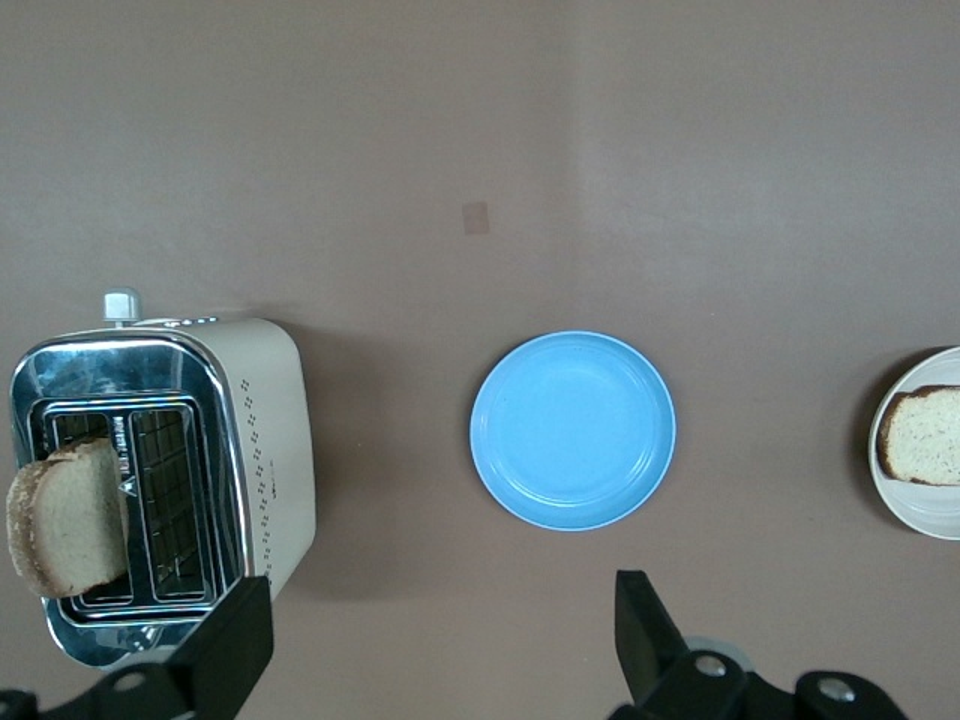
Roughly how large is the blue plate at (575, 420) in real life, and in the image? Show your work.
Physical span: about 19.9 cm
Opposite edges: (470, 431), (675, 431)
Span in the image = 675 - 470 = 205 px
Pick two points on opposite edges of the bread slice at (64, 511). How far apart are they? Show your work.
Physical span: about 9.6 cm
Opposite edges: (55, 452), (78, 593)
Span in the image = sqrt((78 - 55)^2 + (593 - 452)^2) = 143 px
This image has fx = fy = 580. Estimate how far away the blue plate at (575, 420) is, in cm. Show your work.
Depth = focal length * physical span / span in the image = 580 * 19.9 / 205 = 56.3 cm
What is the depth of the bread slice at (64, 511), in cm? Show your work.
Depth = focal length * physical span / span in the image = 580 * 9.6 / 143 = 38.9 cm
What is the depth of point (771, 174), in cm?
54.9
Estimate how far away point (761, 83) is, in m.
0.537
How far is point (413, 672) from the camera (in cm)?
62.0
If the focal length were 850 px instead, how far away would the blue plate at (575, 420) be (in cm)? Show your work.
Depth = focal length * physical span / span in the image = 850 * 19.9 / 205 = 82.5 cm
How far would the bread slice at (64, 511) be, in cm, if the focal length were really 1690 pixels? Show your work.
Depth = focal length * physical span / span in the image = 1690 * 9.6 / 143 = 113.5 cm
